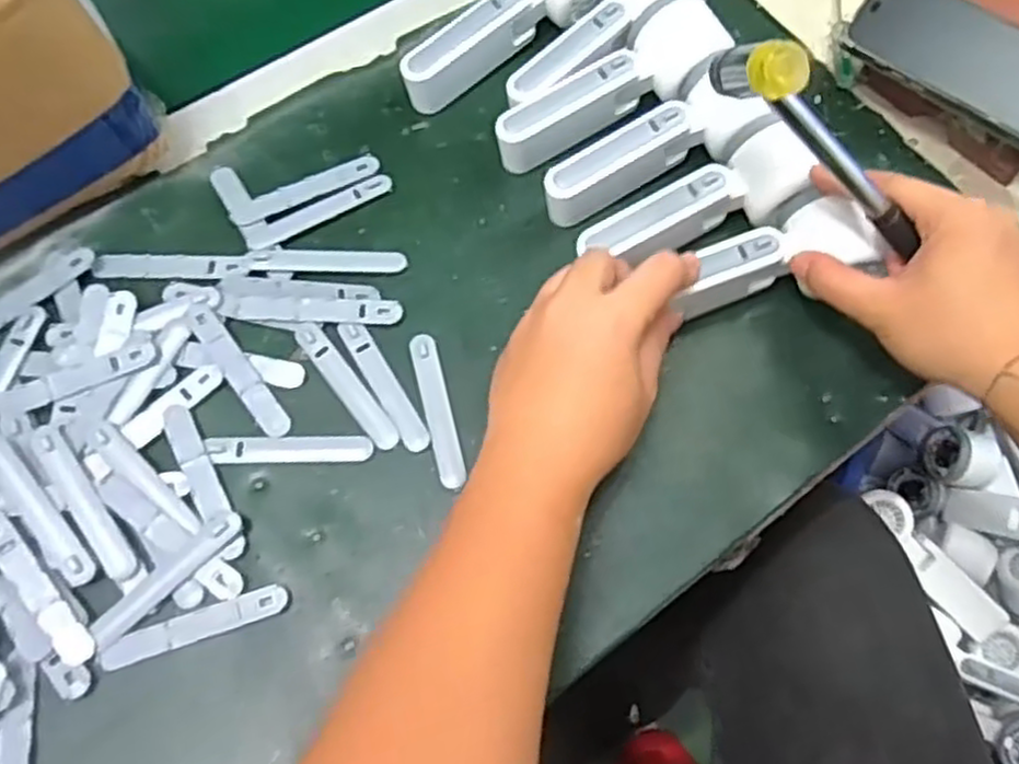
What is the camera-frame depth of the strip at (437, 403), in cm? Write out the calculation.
Edges: (419, 334), (456, 492)
Actual size parallel to the image plane ≈ 9.4 cm
Size in pixels = √((456 − 419)² + (492 − 334)²) = 162 px
Focal length ≈ 790 px
Distance from the camera = focal length × actual size ÷ size in pixels = 790 × 9.4 ÷ 162 = 45.8 cm
